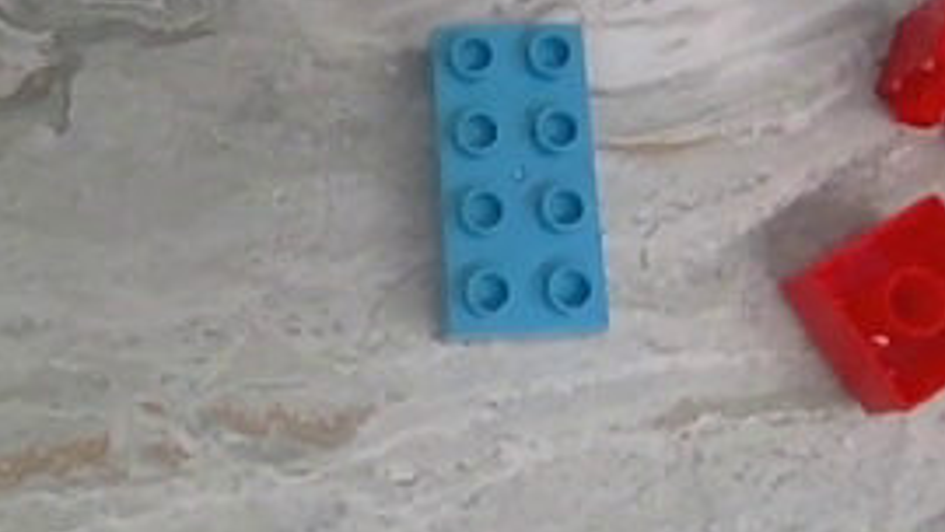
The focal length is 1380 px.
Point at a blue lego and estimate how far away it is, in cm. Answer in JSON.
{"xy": [519, 187], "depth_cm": 27.8}
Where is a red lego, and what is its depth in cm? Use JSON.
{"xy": [908, 309], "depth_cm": 27.2}
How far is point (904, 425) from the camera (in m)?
0.282
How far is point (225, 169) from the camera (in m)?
0.298
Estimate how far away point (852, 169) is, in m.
0.297
